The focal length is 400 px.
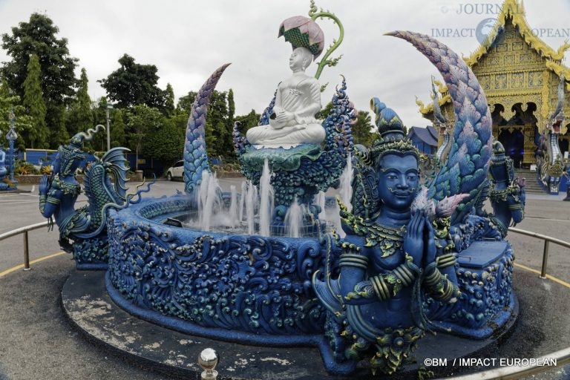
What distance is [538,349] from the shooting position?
135 inches

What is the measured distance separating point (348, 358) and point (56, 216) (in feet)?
14.3

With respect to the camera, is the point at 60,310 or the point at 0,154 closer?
the point at 60,310

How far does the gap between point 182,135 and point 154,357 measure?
24.7m

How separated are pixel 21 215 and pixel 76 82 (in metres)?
20.6

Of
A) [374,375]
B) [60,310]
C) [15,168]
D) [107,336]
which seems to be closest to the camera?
[374,375]

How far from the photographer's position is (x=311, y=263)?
308cm

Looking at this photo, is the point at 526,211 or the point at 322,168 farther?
the point at 526,211

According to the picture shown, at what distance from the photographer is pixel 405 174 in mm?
2490

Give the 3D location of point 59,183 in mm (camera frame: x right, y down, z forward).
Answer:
(-2900, -81, 5117)

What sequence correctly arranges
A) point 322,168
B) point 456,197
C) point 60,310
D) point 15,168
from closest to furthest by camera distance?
point 456,197
point 60,310
point 322,168
point 15,168

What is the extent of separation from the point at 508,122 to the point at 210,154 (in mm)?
19782

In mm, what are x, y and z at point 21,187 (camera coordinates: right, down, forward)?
(-12856, -127, 19422)

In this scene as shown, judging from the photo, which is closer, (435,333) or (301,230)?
(435,333)

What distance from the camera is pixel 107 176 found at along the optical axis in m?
5.50

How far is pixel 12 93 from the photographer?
79.9 ft

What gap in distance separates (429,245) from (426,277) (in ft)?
0.70

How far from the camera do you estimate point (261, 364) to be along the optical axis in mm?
2953

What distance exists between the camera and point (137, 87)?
103 feet

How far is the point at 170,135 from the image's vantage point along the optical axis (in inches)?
1022

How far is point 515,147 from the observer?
2769cm

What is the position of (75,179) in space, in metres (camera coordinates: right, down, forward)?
(-2.83, -0.14, 5.37)

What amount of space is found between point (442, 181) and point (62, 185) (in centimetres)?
459
